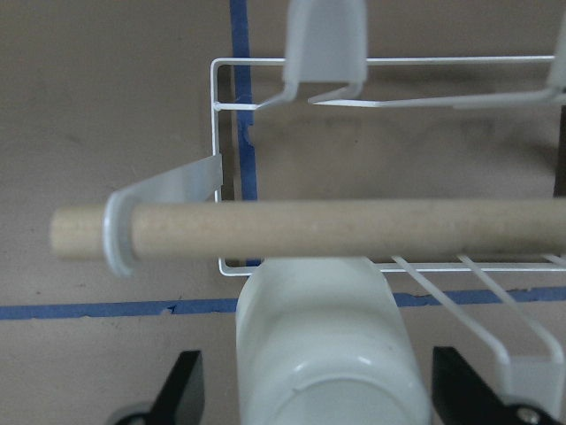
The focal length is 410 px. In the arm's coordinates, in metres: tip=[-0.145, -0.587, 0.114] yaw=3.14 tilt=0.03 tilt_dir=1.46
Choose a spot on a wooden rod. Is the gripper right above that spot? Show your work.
Wooden rod: pixel (374, 229)
Where the gripper would land: (303, 279)
Offset right in the image ≈ 0.009 m
Offset up in the image ≈ 0.063 m
Image right, in the arm's axes = (cos(yaw), sin(yaw)) = (cos(3.14), sin(3.14)) = (-1.000, 0.002)
Image up, in the arm's axes = (-sin(yaw), cos(yaw)) = (-0.002, -1.000)
Move = offset right × image right + offset up × image up = 0.009 × (-1.000, 0.002) + 0.063 × (-0.002, -1.000) = (-0.009, -0.063) m
New position = tip + move = (-0.145, -0.587) + (-0.009, -0.063) = (-0.154, -0.650) m
Distance to move = √((-0.009)² + (-0.063)²) = 0.064 m
Lined up (within 0.02 m)? 0.064 ≥ 0.02, so no
